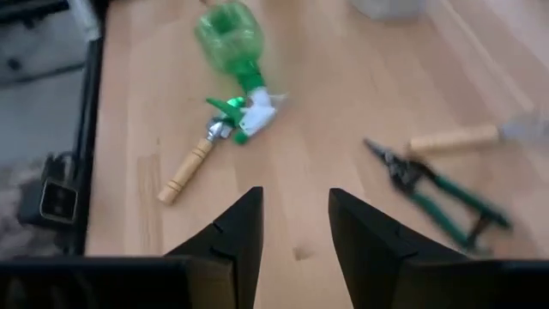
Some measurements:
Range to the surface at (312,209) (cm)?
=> 31 centimeters, roughly.
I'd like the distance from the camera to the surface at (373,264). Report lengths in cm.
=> That's 7 centimeters.
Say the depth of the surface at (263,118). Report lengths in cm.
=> About 36 centimeters from the camera.
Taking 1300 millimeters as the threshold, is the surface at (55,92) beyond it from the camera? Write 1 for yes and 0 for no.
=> 1
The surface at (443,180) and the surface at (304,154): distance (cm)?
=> Approximately 16 centimeters.
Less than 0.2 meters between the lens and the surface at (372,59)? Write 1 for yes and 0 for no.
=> 0
